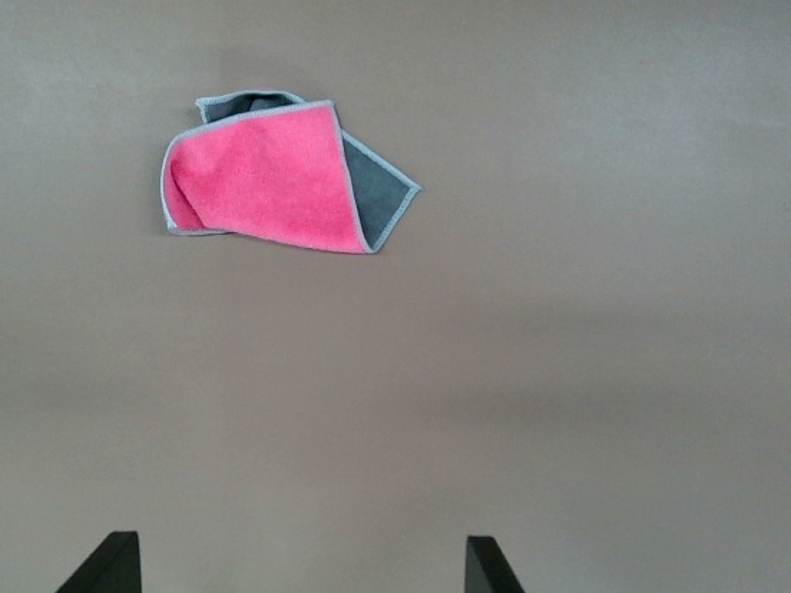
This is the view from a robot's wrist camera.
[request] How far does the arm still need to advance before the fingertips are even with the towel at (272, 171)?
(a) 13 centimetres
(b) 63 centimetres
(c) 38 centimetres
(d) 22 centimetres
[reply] (c) 38 centimetres
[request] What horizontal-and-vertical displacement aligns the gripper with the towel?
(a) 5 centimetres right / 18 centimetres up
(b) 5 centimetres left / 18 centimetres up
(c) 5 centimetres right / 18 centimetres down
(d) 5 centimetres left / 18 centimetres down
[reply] (b) 5 centimetres left / 18 centimetres up
